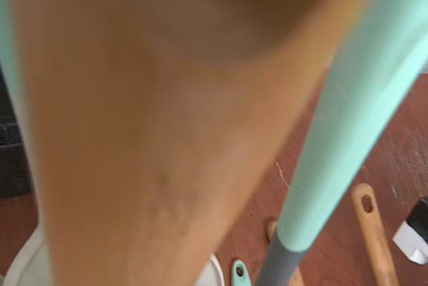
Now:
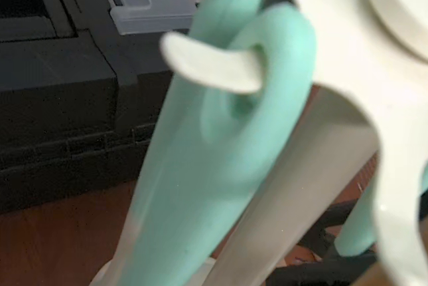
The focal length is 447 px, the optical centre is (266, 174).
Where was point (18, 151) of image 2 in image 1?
out of view
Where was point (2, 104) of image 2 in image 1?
out of view
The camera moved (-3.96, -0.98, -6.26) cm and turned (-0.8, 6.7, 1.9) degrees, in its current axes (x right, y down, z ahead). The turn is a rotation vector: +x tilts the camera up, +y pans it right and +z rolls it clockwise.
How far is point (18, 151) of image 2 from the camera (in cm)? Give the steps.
In image 1: out of view, so can't triangulate
Estimated depth ≈ 35.9 cm
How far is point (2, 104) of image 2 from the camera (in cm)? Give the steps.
In image 1: out of view, so can't triangulate
Estimated depth ≈ 32.5 cm
